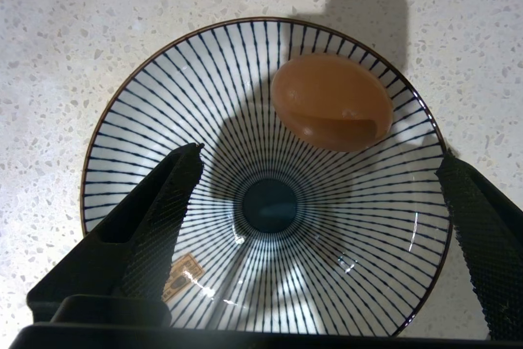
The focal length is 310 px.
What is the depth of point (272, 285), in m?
0.17
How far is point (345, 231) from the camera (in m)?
0.17
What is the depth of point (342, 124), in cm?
14.0
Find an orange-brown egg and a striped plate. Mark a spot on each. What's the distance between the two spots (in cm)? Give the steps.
Orange-brown egg: at (332, 102), depth ≈ 13.8 cm
Striped plate: at (124, 121), depth ≈ 15.3 cm
Difference in the image plane ≈ 10.0 cm
Depth difference = 15.3 − 13.8 = 1.5 cm
Straight-line distance = √(difference in the image plane² + depth difference²) = √(10.0² + 1.5²) = 10.1 cm
